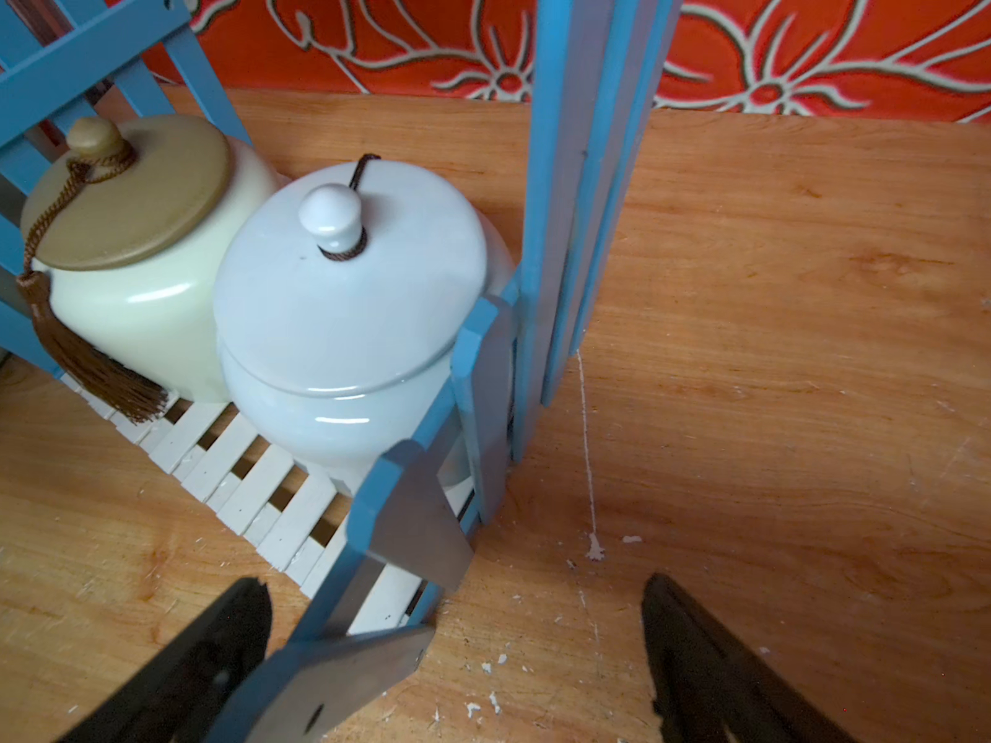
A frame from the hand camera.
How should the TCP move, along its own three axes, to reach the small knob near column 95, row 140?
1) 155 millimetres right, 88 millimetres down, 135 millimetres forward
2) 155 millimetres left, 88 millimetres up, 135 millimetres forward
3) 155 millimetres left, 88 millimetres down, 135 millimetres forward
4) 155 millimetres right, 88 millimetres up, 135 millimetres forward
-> 2)
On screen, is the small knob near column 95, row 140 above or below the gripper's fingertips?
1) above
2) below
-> 1)
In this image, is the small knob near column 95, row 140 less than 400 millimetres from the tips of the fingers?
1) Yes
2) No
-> 1)
